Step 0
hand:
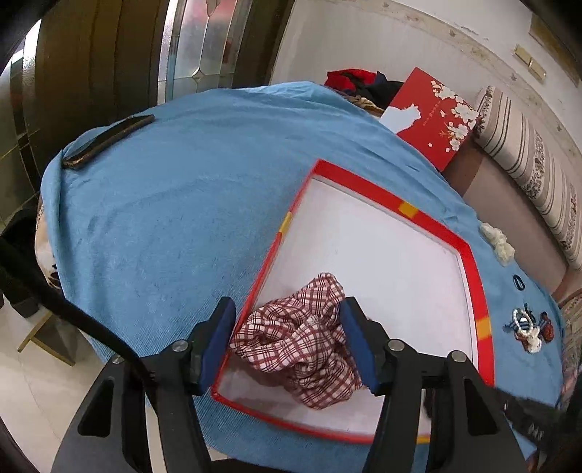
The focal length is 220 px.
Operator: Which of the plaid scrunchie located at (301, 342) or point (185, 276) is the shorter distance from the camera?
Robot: plaid scrunchie located at (301, 342)
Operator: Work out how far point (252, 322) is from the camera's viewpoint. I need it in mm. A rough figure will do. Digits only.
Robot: 109
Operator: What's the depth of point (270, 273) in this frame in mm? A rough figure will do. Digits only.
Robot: 167
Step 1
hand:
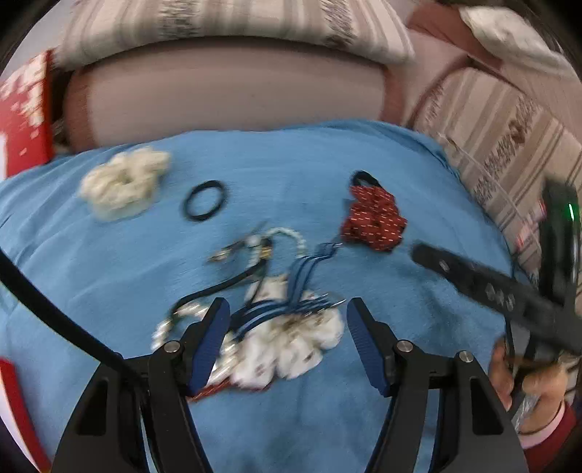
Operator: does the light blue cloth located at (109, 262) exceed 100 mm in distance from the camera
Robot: Yes.
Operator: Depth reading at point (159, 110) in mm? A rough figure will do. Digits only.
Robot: 292
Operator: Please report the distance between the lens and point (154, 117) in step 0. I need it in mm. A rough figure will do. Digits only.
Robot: 270
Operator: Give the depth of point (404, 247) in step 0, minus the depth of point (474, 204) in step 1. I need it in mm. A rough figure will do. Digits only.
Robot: -140
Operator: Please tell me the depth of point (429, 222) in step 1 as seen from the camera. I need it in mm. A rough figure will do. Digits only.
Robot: 286
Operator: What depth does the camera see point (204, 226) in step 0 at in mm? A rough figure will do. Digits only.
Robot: 181
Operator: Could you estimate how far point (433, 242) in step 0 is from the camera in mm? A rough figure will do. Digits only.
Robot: 270
